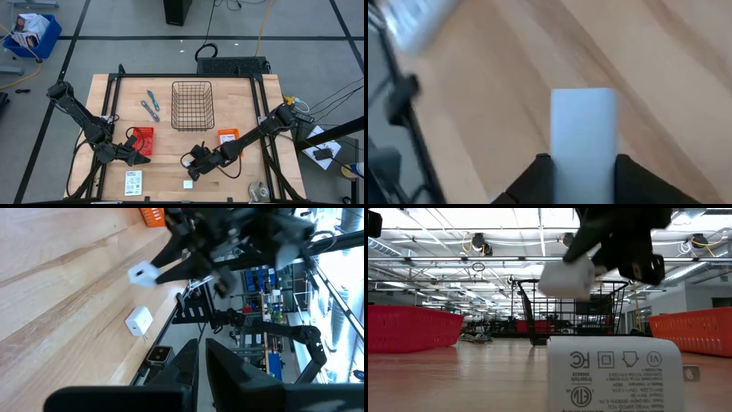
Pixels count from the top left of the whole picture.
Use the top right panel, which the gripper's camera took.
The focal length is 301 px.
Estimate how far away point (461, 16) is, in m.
0.292
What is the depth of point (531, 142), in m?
0.224
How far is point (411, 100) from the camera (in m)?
0.312
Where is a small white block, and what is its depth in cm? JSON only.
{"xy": [582, 148], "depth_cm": 10.2}
